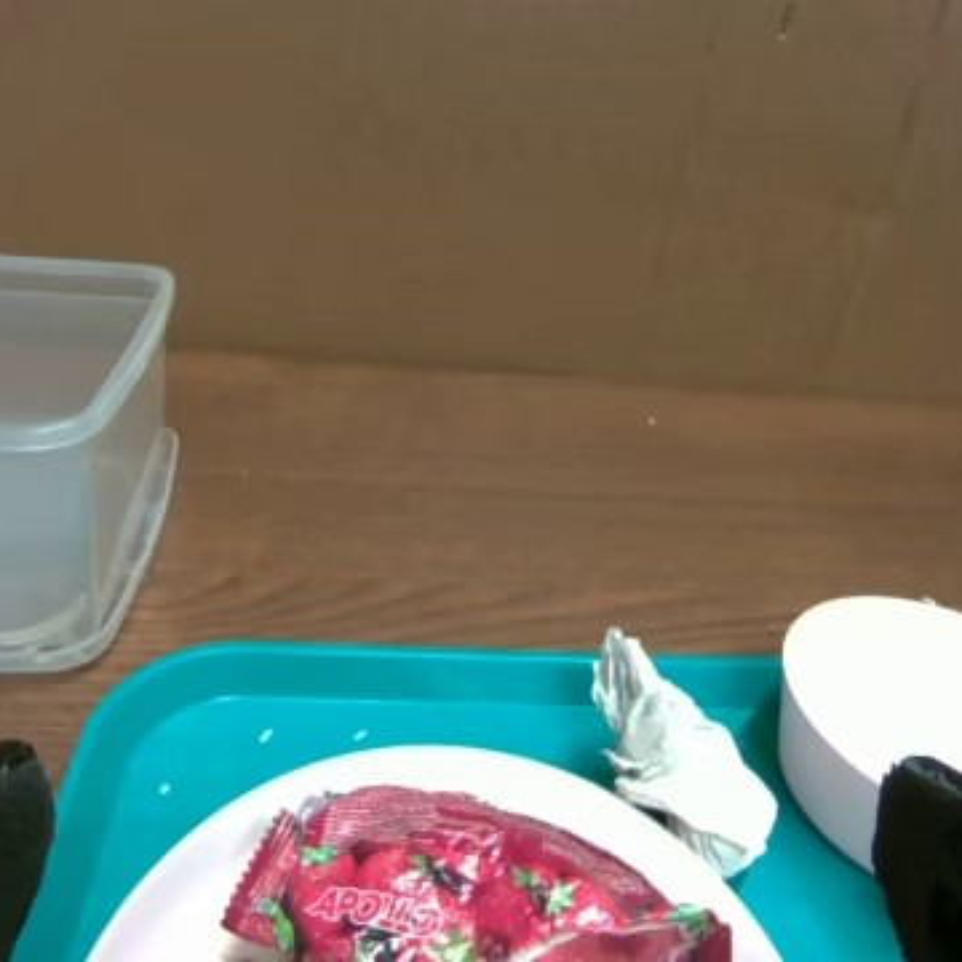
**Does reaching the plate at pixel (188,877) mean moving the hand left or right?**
Left.

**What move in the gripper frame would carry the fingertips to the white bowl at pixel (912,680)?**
Right by 17.5 cm, down by 14.6 cm and forward by 20.0 cm.

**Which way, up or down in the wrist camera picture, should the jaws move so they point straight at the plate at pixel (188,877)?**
Down.

